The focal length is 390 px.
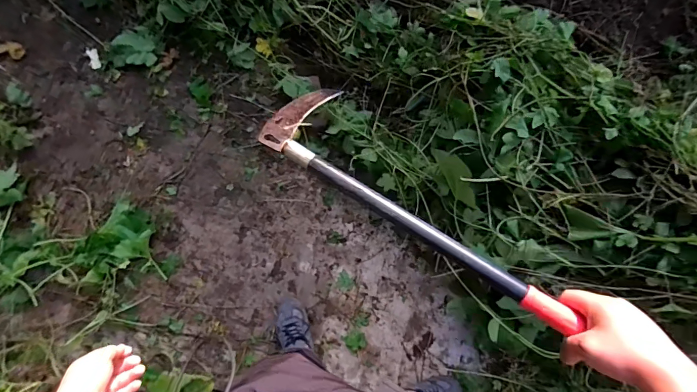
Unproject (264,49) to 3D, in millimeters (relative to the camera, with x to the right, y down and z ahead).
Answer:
(-305, -533, 1428)

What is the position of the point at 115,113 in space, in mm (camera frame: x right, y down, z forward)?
(-843, -298, 1421)

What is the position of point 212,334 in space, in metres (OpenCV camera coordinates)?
(-0.438, 0.446, 1.261)

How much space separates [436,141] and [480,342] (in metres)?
0.65

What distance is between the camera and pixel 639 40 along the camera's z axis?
1.34m

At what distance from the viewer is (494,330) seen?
3.472 feet

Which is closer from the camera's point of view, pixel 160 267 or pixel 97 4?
pixel 160 267

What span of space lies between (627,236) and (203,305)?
1.19 meters

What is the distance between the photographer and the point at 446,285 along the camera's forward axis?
1283mm

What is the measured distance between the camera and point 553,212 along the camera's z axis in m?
0.94

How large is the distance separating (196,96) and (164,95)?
11.8cm

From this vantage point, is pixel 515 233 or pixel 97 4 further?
pixel 97 4

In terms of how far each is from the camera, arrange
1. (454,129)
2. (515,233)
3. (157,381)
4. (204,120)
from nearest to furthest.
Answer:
(515,233), (454,129), (157,381), (204,120)

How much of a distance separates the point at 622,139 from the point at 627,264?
287mm

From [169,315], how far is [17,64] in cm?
109.3

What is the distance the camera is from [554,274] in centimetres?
95.4

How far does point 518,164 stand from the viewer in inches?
37.58

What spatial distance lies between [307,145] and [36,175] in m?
0.95

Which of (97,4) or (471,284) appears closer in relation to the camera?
(471,284)

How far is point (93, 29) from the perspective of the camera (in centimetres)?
147.9

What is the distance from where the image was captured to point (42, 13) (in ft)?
4.87

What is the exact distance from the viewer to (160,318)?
4.157 ft

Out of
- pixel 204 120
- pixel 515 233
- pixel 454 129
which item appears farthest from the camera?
pixel 204 120
